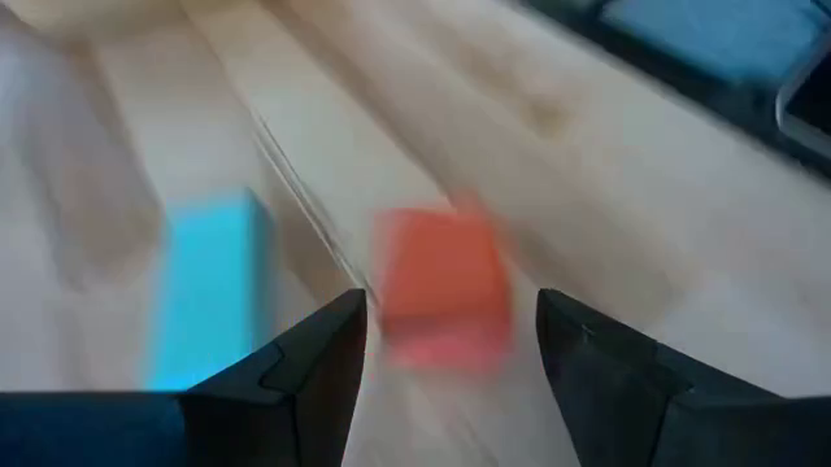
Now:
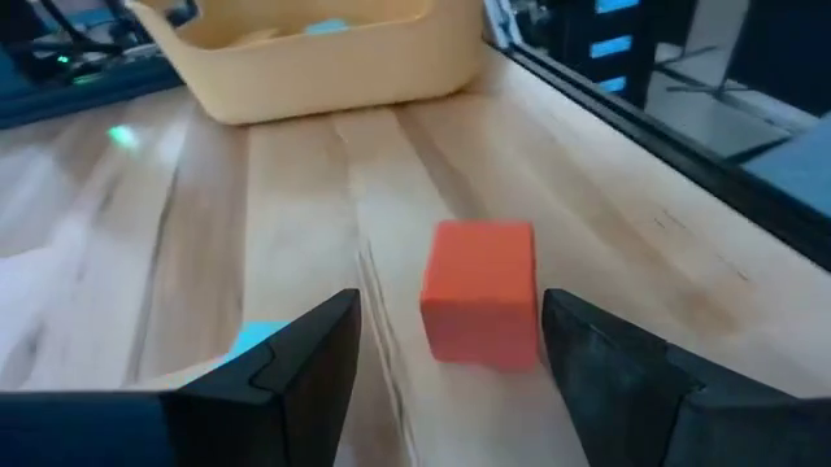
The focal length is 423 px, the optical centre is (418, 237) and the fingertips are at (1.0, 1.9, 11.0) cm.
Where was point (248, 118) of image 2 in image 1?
[82, 21]
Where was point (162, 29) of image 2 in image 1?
out of view
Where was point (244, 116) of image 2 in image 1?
[76, 17]
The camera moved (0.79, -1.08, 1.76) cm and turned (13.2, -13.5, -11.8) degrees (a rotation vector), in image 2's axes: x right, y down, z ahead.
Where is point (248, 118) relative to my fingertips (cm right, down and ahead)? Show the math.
Match in image 1: (82, 21)
Lens distortion: small
With the camera's turn undone = (82, 21) rotated by (-13.2, 13.5, 11.8) degrees = (271, 110)
Shift in x = 271 - 248 = 23 px
Pixels from centre = 271 - 418 = -147 px
Depth = (focal length * move right - pixels from centre * move ahead) / shift = (423 * 0.79 - (-147) * 1.76) / 23 = (334.17 - (-258.72)) / 23 = 592.89 / 23 = 25.8 cm
Right of the camera = (x - centre x) * depth / focal length = (248 - 418) * 25.8 / 423 = -10.4 cm
Down from the camera = (y - centre y) * depth / focal length = (118 - 237) * 25.8 / 423 = -7.3 cm
From the fingertips = (right, down, depth) - fingertips = (-10.4, -7.3, 25.8) - (1.0, 1.9, 11.0) = (-11.4, -9.2, 14.8) cm
Between the fingers? no
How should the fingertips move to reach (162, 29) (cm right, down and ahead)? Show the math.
Match in image 1: out of view, so can't triangulate
Estimated depth: about 22.8 cm
Right of the camera: about -14.0 cm
Down from the camera: about -11.4 cm
From the fingertips = (right, down, depth) - fingertips = (-14.0, -11.4, 22.8) - (1.0, 1.9, 11.0) = (-15.0, -13.3, 11.8) cm
Between the fingers? no
